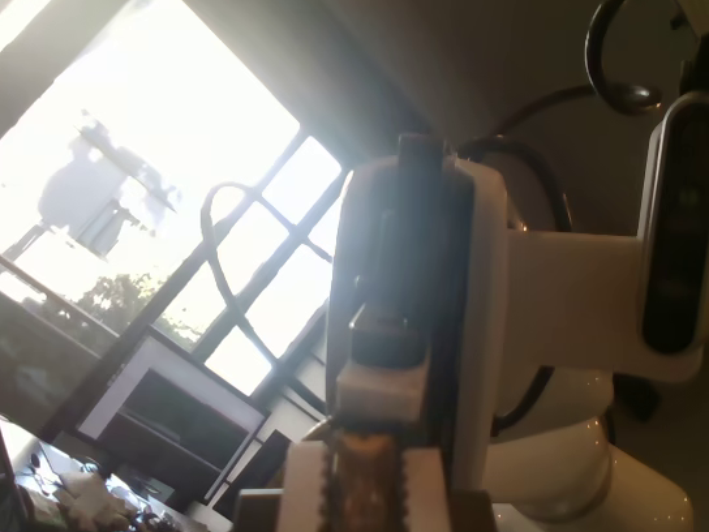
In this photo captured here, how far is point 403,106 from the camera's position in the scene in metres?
3.009

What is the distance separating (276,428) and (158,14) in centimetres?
145.3

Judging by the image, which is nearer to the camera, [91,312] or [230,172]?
[91,312]

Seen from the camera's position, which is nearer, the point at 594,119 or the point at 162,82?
the point at 594,119

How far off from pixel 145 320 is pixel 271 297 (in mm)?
470

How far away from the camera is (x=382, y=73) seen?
9.726ft

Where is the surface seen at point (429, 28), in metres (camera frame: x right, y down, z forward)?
(0.244, -0.772, 2.608)

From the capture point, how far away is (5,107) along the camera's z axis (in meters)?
2.590

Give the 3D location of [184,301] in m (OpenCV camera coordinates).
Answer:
(-0.604, 0.128, 2.851)

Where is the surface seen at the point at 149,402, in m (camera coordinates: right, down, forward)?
(-0.560, 0.372, 2.189)

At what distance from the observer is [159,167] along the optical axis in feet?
9.293

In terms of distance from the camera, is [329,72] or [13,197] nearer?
[13,197]

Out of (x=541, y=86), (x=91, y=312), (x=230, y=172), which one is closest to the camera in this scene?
(x=541, y=86)

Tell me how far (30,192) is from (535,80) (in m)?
1.669

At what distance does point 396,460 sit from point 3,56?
2.774m

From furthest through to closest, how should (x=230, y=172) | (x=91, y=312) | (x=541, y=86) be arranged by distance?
(x=230, y=172), (x=91, y=312), (x=541, y=86)

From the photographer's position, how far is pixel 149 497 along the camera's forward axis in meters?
2.216

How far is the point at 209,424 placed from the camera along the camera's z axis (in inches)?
90.29

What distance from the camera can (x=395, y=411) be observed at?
0.132 metres

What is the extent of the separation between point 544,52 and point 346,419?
2426 mm

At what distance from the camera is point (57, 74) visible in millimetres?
2646

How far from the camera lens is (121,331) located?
109.78 inches

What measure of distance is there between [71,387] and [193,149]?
3.013 ft
